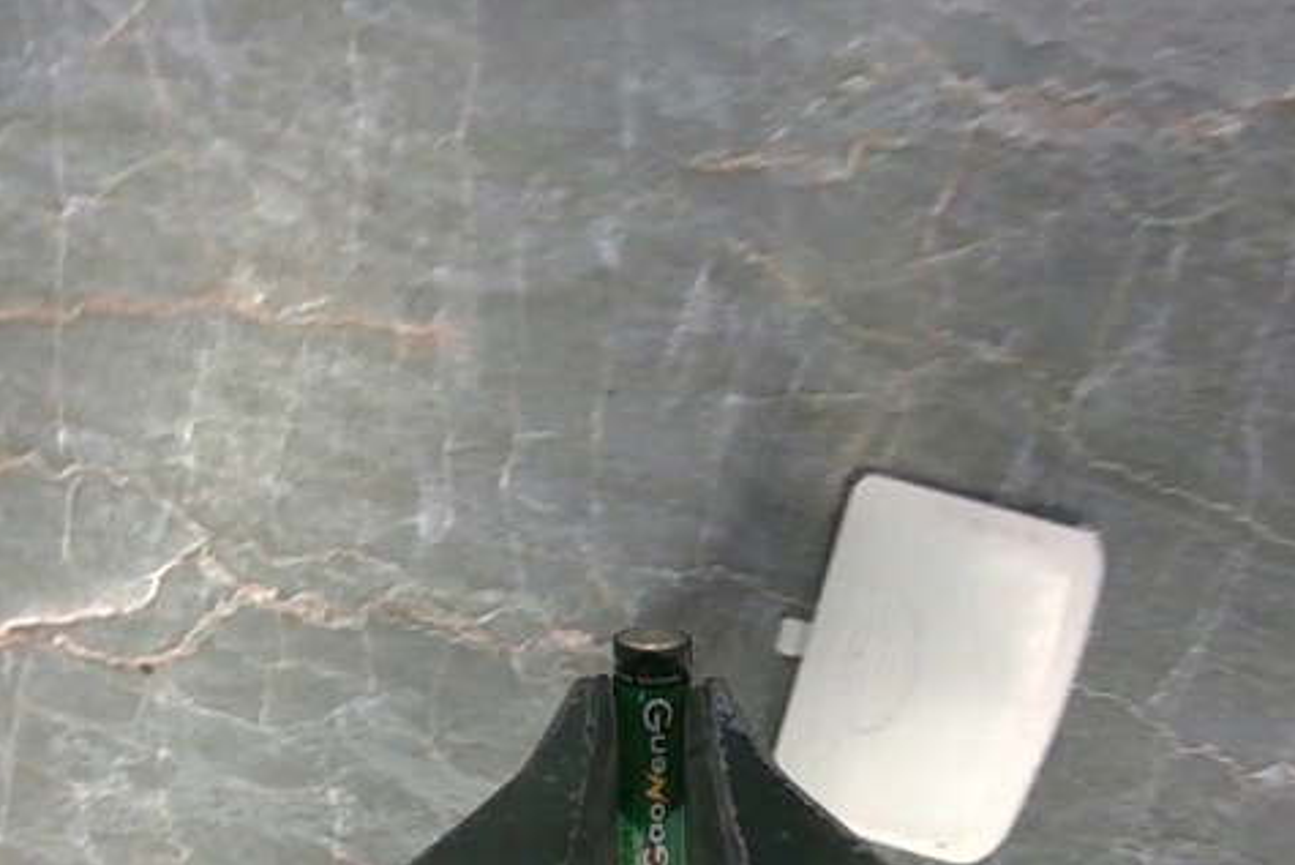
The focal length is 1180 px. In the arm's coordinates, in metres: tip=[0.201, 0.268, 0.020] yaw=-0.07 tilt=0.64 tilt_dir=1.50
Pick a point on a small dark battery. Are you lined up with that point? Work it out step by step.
Small dark battery: at (652, 648)
Going straight down, the gripper lands at: (654, 701)
Gap right in the picture ≈ 0.000 m
Gap up in the picture ≈ 0.008 m
Picture right, in the arm's axes = (cos(yaw), sin(yaw)) = (cos(-0.07), sin(-0.07)) = (0.998, -0.070)
Picture up, in the arm's axes = (-sin(yaw), cos(yaw)) = (0.070, 0.998)
Move = gap right × picture right + gap up × picture up = 0.000 × (0.998, -0.070) + 0.008 × (0.070, 0.998) = (0.001, 0.008) m
Goal = tip + move = (0.201, 0.268) + (0.001, 0.008) = (0.202, 0.276) m
Distance to move = √(0.001² + 0.008²) = 0.008 m
Lined up (within 0.02 m)? 0.008 < 0.02, so yes
